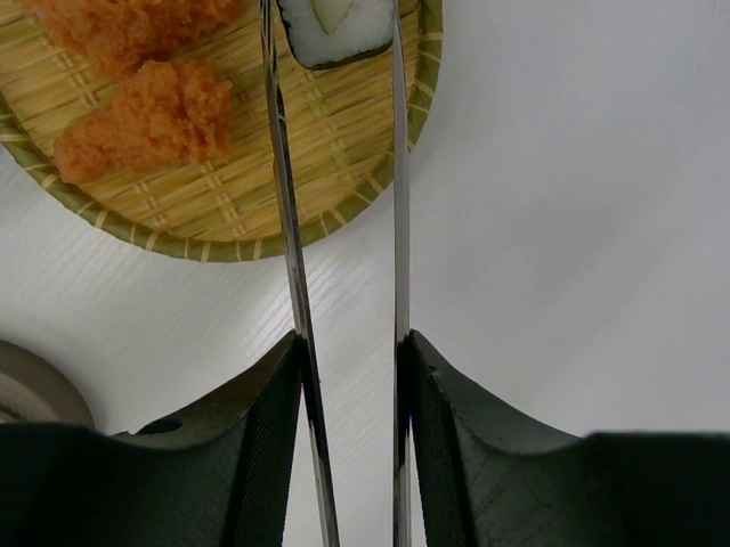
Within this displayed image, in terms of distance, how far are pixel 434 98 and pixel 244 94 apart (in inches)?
3.31

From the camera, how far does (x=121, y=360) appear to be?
0.226 m

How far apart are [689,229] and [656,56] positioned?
3.80 inches

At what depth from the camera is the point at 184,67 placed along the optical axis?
15.3 cm

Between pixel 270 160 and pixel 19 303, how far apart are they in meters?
0.139

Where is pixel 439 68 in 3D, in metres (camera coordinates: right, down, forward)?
(0.034, -0.094, 0.200)

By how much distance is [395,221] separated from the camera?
0.727 ft

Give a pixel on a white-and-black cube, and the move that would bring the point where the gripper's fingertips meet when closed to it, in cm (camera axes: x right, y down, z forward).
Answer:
[333,32], offset (-0.8, -11.1, 1.5)

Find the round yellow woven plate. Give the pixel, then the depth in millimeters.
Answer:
(295,194), 196 millimeters

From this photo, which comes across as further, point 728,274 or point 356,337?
point 728,274

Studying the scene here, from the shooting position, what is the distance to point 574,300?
25.3 centimetres

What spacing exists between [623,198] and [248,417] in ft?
0.762

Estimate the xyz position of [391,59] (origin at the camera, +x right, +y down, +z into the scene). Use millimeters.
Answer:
(11, -90, 184)

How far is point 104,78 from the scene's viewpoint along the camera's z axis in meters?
0.173

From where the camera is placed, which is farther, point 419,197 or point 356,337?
point 356,337

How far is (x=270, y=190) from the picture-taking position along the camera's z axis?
19.5 centimetres

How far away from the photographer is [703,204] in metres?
0.244

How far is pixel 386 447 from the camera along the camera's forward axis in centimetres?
26.9

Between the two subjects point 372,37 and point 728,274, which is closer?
point 372,37
